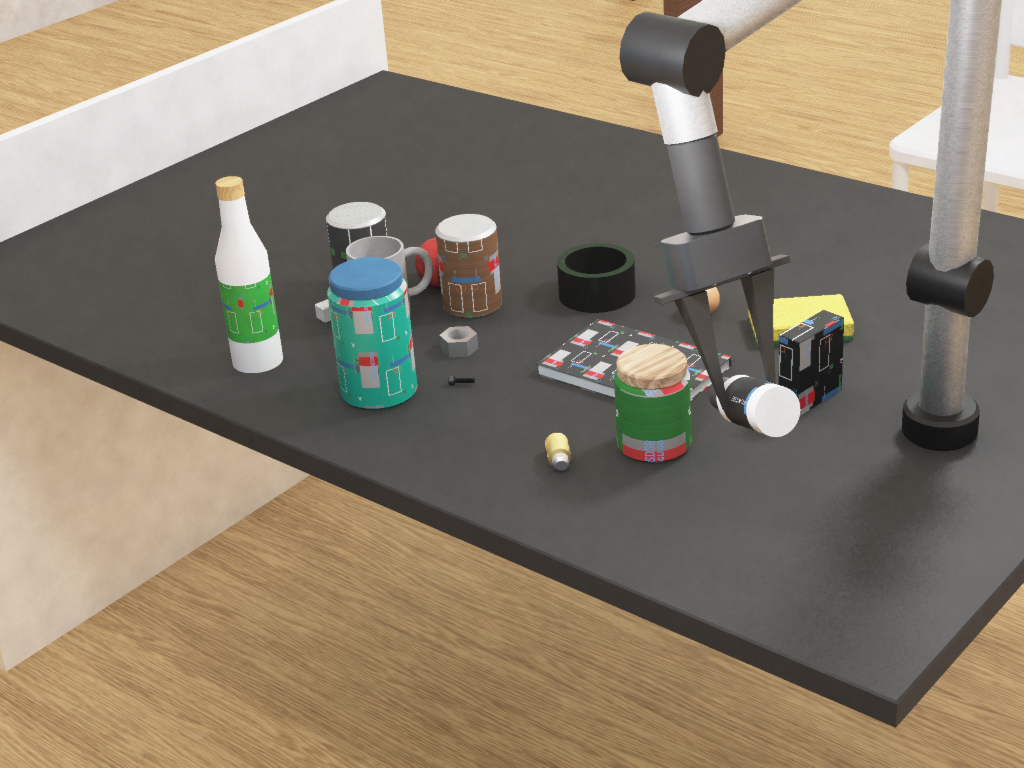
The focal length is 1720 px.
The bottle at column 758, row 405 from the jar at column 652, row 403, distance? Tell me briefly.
Roughly 0.32 metres.

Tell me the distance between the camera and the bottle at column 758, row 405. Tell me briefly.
I'd estimate 1.44 metres.

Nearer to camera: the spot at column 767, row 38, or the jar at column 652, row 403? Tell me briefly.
I'd say the jar at column 652, row 403.

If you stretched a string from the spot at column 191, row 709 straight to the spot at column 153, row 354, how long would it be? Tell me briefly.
They're about 0.67 metres apart.

